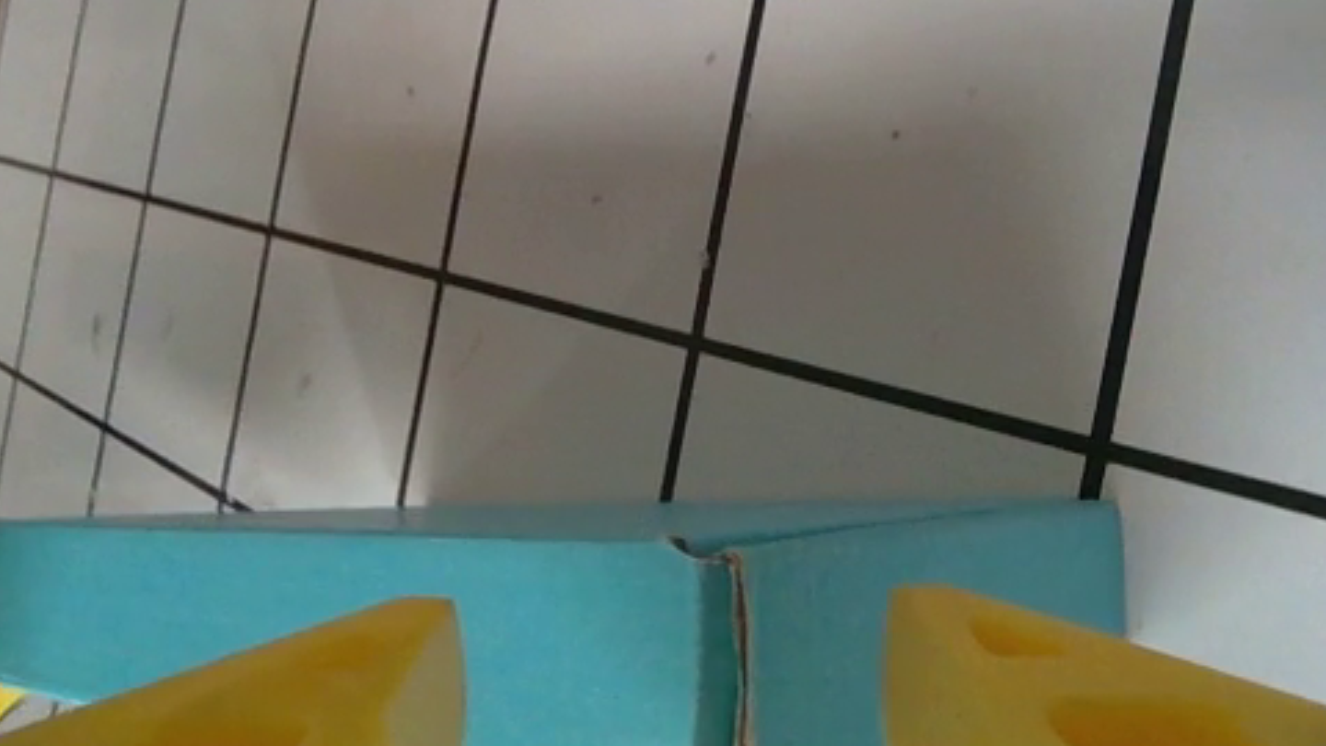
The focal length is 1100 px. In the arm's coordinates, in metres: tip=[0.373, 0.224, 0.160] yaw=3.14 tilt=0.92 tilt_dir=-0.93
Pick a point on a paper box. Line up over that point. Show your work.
Paper box: at (672, 661)
Spot straight below the gripper: (1143, 559)
Error right in the image ≈ -0.016 m
Error up in the image ≈ -0.005 m
Image right, in the arm's axes = (cos(yaw), sin(yaw)) = (cos(3.14), sin(3.14)) = (-1.000, 0.002)
Image up, in the arm's axes = (-sin(yaw), cos(yaw)) = (-0.002, -1.000)
Move = error right × image right + error up × image up = -0.016 × (-1.000, 0.002) + (-0.005) × (-0.002, -1.000) = (0.016, 0.005) m
Goal = tip + move = (0.373, 0.224) + (0.016, 0.005) = (0.389, 0.229) m
Length of the move = √(0.016² + 0.005²) = 0.017 m
Lined up before moving (within 0.02 m)? 0.017 < 0.02, so yes
